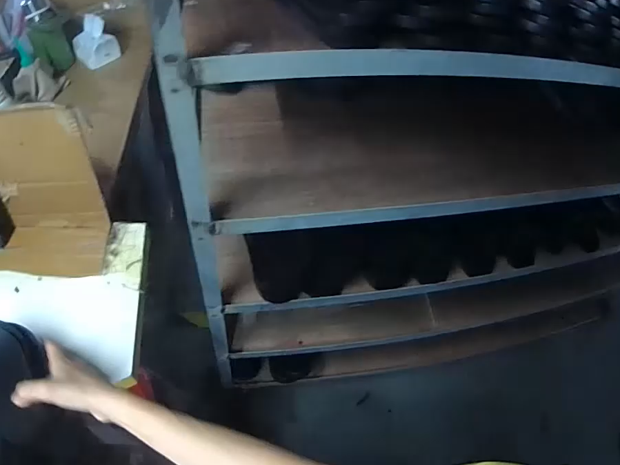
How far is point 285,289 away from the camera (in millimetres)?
760

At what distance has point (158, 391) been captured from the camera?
1.262 m

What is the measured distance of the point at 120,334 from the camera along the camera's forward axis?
536mm

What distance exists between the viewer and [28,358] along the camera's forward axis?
41.0cm

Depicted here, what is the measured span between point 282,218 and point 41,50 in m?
0.900

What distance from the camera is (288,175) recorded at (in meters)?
0.638

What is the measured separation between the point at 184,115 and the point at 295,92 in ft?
1.332

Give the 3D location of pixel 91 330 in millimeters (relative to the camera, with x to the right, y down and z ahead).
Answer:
(-300, 145, 532)

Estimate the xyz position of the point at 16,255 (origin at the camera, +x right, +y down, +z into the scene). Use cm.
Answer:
(-49.2, 4.9, 59.6)

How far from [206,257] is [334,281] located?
0.894 feet

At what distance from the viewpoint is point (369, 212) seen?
22.71 inches

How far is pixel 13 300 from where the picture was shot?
1.780 feet

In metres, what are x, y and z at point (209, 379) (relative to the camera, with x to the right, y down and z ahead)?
(-0.309, 0.489, 1.311)

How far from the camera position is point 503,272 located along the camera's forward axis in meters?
0.880

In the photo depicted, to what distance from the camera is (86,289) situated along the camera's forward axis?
574 mm
